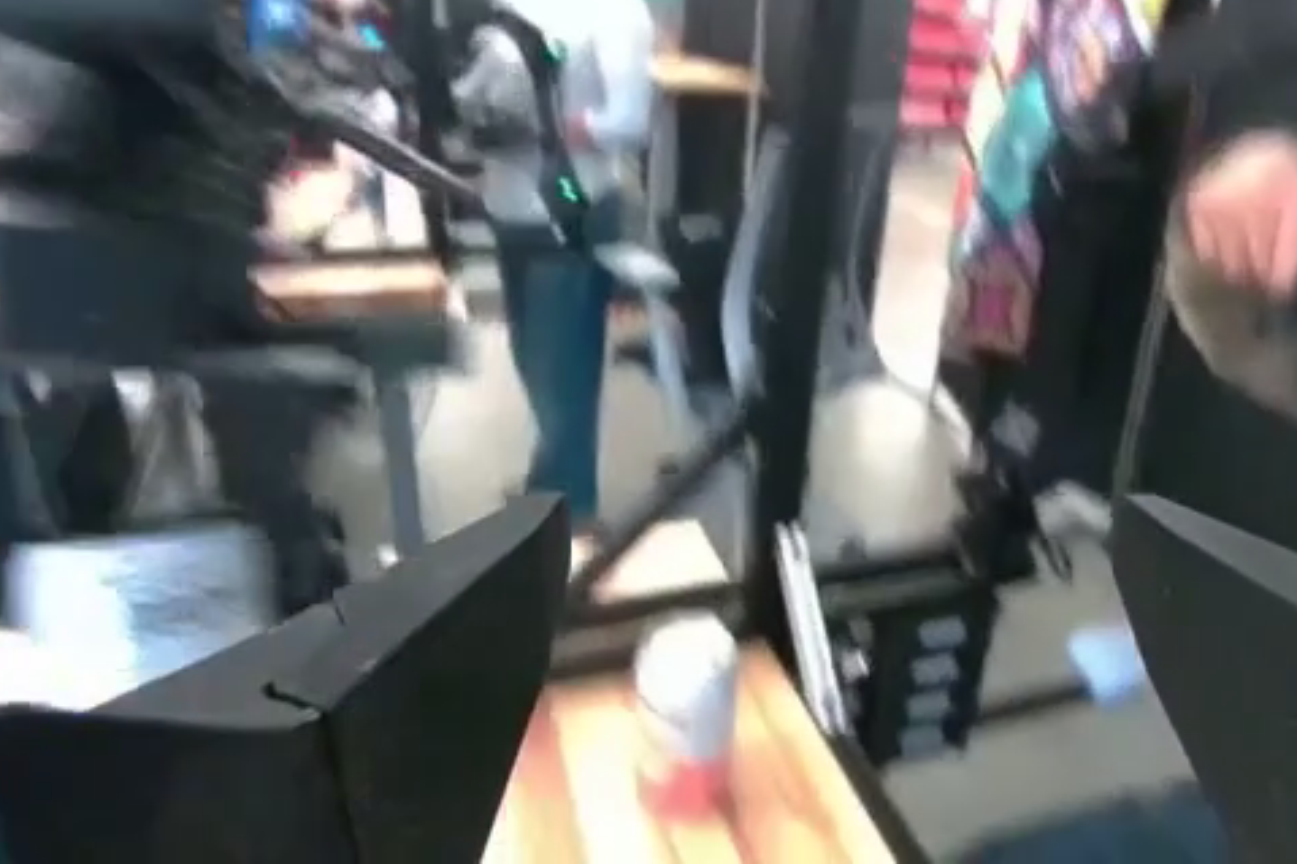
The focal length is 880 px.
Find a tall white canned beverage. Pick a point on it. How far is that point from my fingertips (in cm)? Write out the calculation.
Where the fingertips would meet: pixel (853, 538), depth: about 11.0 cm
Tall white canned beverage: pixel (686, 662), depth: about 54.4 cm
Forward = object depth - fingertip depth = 54.4 - 11.0 = 43.4 cm
Right of the fingertips: about -6.3 cm
Down from the fingertips: about 15.3 cm
Straight-line distance = sqrt(forward^2 + right^2 + down^2) = sqrt(43.4^2 + (-6.3)^2 + 15.3^2) = 46.4 cm
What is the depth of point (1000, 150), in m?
2.60
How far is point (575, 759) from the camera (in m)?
0.62
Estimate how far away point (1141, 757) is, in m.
1.76
